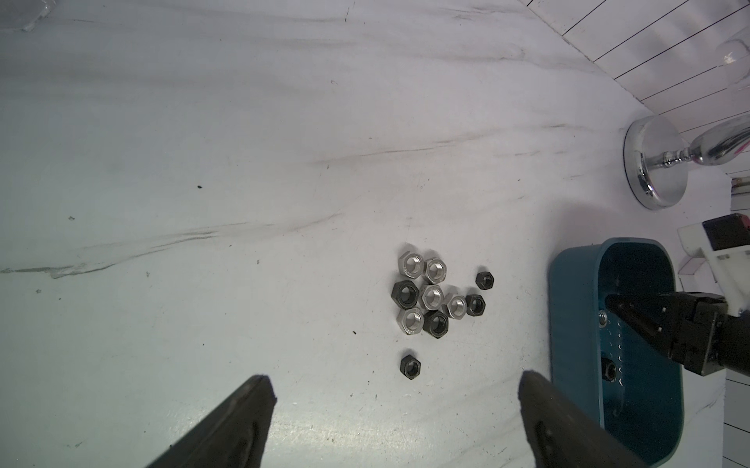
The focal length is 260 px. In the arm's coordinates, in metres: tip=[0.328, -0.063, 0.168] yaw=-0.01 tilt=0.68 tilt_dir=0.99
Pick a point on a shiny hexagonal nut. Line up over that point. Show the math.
Shiny hexagonal nut: pixel (410, 260)
Going straight down, the gripper lands at: (316, 310)
Gap right in the image: about 0.093 m
Gap up in the image: about 0.041 m
Image right, in the arm's axes = (cos(yaw), sin(yaw)) = (cos(-0.01), sin(-0.01)) = (1.000, -0.010)
Image up, in the arm's axes = (-sin(yaw), cos(yaw)) = (0.010, 1.000)
Move = gap right * image right + gap up * image up = 0.093 * (1.000, -0.010) + 0.041 * (0.010, 1.000) = (0.093, 0.040) m
New position = tip + move = (0.328, -0.063) + (0.093, 0.040) = (0.421, -0.023) m
Length of the move = sqrt(0.093^2 + 0.040^2) = 0.101 m
Lined up to begin with (within 0.02 m)? 0.101 >= 0.02, so no
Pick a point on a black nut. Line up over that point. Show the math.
Black nut: pixel (410, 363)
Going straight down, the gripper lands at: (316, 310)
Gap right in the image: about 0.089 m
Gap up in the image: about -0.052 m
Image right, in the arm's axes = (cos(yaw), sin(yaw)) = (cos(-0.01), sin(-0.01)) = (1.000, -0.010)
Image up, in the arm's axes = (-sin(yaw), cos(yaw)) = (0.010, 1.000)
Move = gap right * image right + gap up * image up = 0.089 * (1.000, -0.010) + (-0.052) * (0.010, 1.000) = (0.088, -0.053) m
New position = tip + move = (0.328, -0.063) + (0.088, -0.053) = (0.416, -0.116) m
Length of the move = sqrt(0.088^2 + (-0.053)^2) = 0.103 m
Lined up to begin with (within 0.02 m)? 0.103 >= 0.02, so no
